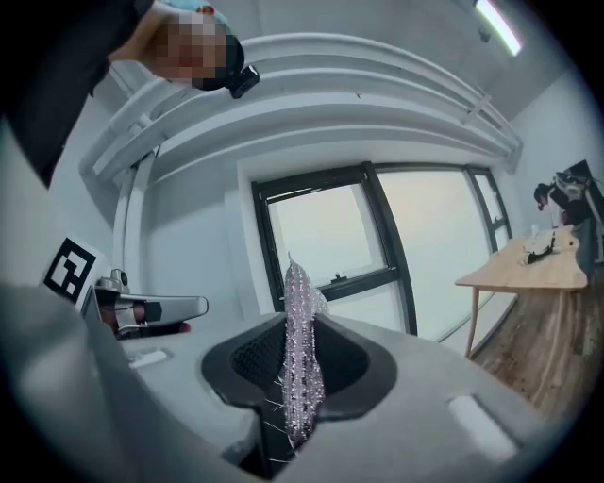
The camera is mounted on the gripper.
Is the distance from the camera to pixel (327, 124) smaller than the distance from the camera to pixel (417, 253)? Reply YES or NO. YES
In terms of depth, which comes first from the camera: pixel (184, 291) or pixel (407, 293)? Pixel (184, 291).
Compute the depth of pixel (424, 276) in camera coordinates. Estimated at 0.964 metres.
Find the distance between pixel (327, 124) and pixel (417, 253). Best guess: 1.213 metres.
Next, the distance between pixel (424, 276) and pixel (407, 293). Roughly 0.297 metres in a straight line.
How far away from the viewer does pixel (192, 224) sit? 0.677 metres or so.
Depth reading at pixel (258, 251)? Estimated at 0.809 metres.
